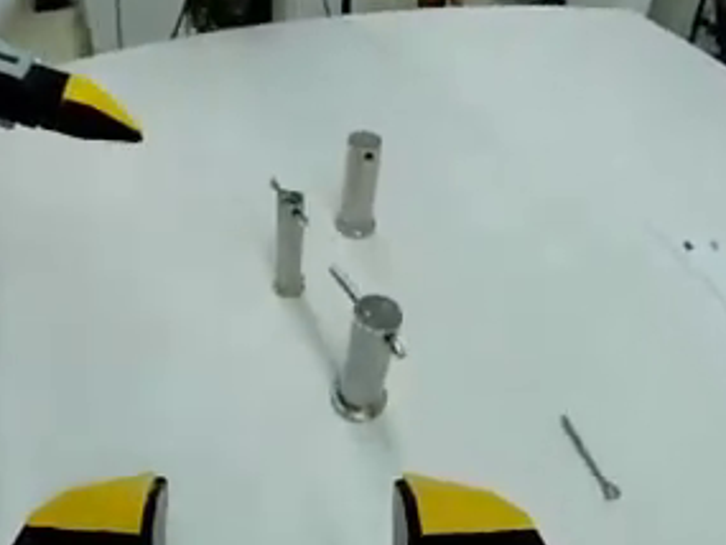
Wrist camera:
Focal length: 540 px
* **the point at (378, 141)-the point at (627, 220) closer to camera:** The point at (378, 141).
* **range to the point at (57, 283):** 27.9 cm.
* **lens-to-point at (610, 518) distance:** 22.2 cm.
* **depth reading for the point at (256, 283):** 30.0 cm.
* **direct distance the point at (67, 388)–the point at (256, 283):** 11.9 cm.
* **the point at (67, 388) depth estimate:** 23.4 cm.
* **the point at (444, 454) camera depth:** 24.0 cm.
